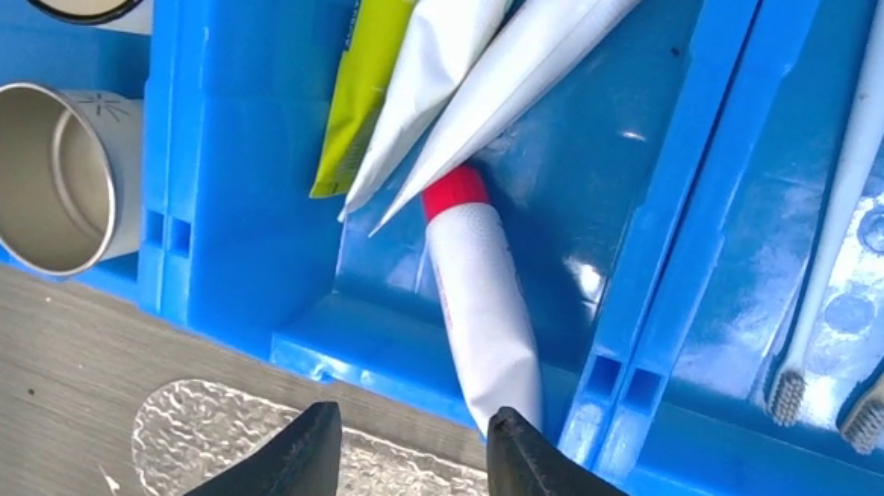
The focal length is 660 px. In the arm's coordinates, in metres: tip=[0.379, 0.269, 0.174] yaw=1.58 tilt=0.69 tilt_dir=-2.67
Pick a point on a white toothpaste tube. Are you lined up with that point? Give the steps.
White toothpaste tube: at (480, 297)
Going straight down, the gripper lands at: (507, 317)
Gap right in the image ~ -0.011 m
Gap up in the image ~ 0.006 m
Image right, in the arm's axes = (cos(yaw), sin(yaw)) = (cos(1.58), sin(1.58)) = (-0.009, 1.000)
Image up, in the arm's axes = (-sin(yaw), cos(yaw)) = (-1.000, -0.009)
Move = gap right * image right + gap up * image up = -0.011 * (-0.009, 1.000) + 0.006 * (-1.000, -0.009) = (-0.006, -0.011) m
Target = tip + move = (0.379, 0.269) + (-0.006, -0.011) = (0.373, 0.258) m
Distance to move = sqrt((-0.006)**2 + (-0.011)**2) = 0.013 m
Lined up (within 0.02 m)? 0.013 < 0.02, so yes
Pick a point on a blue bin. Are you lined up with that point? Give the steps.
Blue bin: at (695, 451)
Going straight down, the gripper lands at: (507, 317)
Gap right in the image ~ 0.070 m
Gap up in the image ~ -0.056 m
Image right, in the arm's axes = (cos(yaw), sin(yaw)) = (cos(1.58), sin(1.58)) = (-0.009, 1.000)
Image up, in the arm's axes = (-sin(yaw), cos(yaw)) = (-1.000, -0.009)
Move = gap right * image right + gap up * image up = 0.070 * (-0.009, 1.000) + (-0.056) * (-1.000, -0.009) = (0.055, 0.071) m
Target = tip + move = (0.379, 0.269) + (0.055, 0.071) = (0.434, 0.340) m
Distance to move = sqrt(0.055**2 + 0.071**2) = 0.090 m
Lined up (within 0.02 m)? 0.090 >= 0.02, so no
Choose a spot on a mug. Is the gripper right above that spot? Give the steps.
Mug: at (53, 138)
Going straight down, the gripper lands at: (507, 317)
Gap right in the image ~ -0.215 m
Gap up in the image ~ 0.067 m
Image right, in the arm's axes = (cos(yaw), sin(yaw)) = (cos(1.58), sin(1.58)) = (-0.009, 1.000)
Image up, in the arm's axes = (-sin(yaw), cos(yaw)) = (-1.000, -0.009)
Move = gap right * image right + gap up * image up = -0.215 * (-0.009, 1.000) + 0.067 * (-1.000, -0.009) = (-0.065, -0.216) m
Target = tip + move = (0.379, 0.269) + (-0.065, -0.216) = (0.314, 0.053) m
Distance to move = sqrt((-0.065)**2 + (-0.216)**2) = 0.226 m
Lined up (within 0.02 m)? 0.226 >= 0.02, so no
